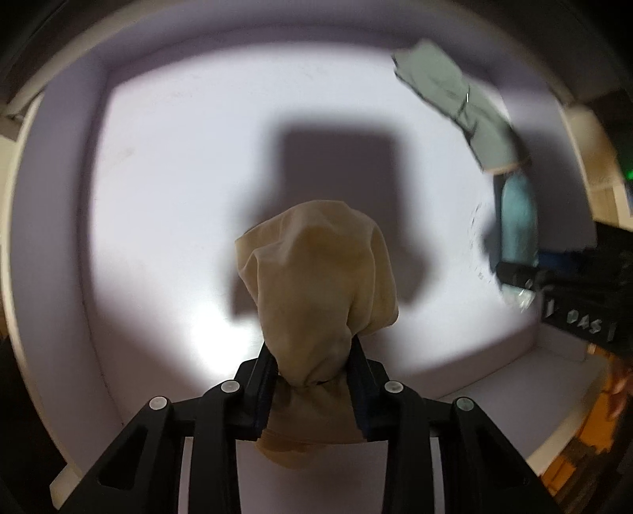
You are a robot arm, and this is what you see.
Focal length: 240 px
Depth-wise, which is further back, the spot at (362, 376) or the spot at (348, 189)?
The spot at (348, 189) is farther.

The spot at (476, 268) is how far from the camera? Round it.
14 centimetres.

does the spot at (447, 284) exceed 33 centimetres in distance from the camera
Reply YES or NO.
NO

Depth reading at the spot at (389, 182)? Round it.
13 centimetres.

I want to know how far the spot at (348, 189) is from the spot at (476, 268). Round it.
approx 10 centimetres

